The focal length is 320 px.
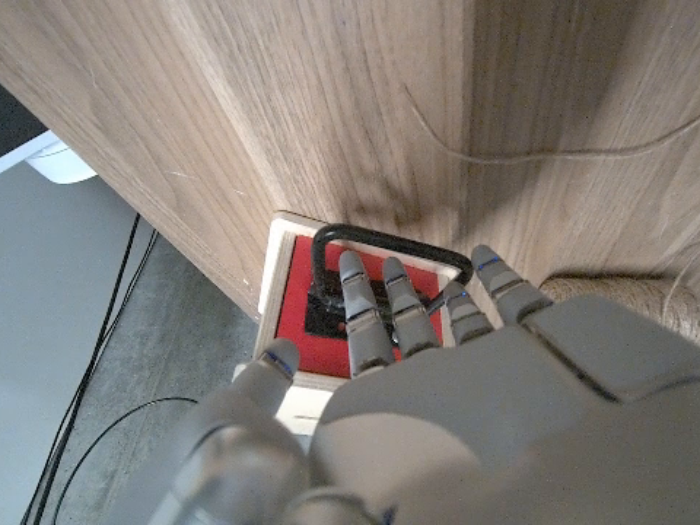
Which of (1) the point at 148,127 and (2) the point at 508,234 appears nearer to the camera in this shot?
(1) the point at 148,127

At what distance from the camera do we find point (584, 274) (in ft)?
0.847

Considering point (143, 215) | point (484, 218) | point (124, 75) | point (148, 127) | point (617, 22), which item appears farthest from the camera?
point (143, 215)

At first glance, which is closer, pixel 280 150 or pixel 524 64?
pixel 524 64

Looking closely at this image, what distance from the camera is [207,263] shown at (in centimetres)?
30.2

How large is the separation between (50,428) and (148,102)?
1150 millimetres

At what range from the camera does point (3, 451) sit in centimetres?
86.3

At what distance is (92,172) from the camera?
1.460 ft

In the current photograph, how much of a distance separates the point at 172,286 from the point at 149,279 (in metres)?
0.097

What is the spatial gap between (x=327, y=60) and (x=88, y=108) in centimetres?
13.4

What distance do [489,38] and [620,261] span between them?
20.8 centimetres

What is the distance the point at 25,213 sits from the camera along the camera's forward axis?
93.7 cm

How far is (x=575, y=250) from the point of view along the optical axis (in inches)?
9.22

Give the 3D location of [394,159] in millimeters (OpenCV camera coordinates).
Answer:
(27, -56, 191)

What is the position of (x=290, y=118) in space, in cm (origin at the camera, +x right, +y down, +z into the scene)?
(-3.0, -7.0, 17.9)

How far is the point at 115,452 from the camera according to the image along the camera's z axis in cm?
93.9

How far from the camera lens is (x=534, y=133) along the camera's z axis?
0.167 m
